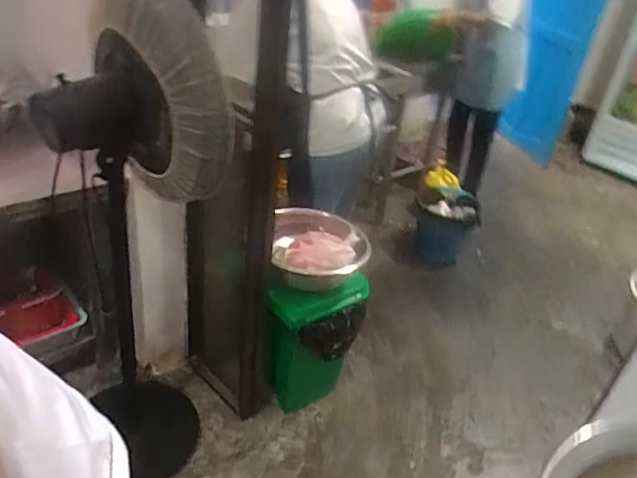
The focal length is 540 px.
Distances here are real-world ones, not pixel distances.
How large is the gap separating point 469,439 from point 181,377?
0.935 metres

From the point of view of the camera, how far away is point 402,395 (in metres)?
1.784

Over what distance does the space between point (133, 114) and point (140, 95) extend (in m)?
0.064

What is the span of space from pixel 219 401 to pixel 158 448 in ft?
0.716

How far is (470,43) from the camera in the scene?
2.613 m

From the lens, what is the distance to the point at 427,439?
1.668 meters

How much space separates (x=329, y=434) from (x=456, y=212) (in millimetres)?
1145

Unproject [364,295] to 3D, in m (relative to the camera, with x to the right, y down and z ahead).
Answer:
(0.129, 0.160, 1.530)

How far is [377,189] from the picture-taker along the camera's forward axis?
2633mm

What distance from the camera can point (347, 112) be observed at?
149.9 cm

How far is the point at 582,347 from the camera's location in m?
2.071

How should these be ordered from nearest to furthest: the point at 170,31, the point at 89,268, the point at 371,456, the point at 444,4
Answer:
the point at 170,31, the point at 89,268, the point at 371,456, the point at 444,4

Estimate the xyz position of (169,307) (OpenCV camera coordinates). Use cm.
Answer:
(-44.1, 20.4, 160.0)

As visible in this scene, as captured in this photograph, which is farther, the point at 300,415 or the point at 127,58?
the point at 300,415

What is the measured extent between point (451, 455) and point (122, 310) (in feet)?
3.496

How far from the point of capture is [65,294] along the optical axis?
1572 millimetres

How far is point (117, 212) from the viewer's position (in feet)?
4.259

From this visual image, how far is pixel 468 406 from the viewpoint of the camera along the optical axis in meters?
1.834

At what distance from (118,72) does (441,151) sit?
65.85 inches

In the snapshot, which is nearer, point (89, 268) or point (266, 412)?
point (89, 268)

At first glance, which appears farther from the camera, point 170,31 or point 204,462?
point 204,462

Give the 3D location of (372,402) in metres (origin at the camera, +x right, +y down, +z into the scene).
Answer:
(0.176, 0.534, 1.761)

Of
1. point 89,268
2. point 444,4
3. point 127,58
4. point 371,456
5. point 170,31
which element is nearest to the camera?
point 170,31
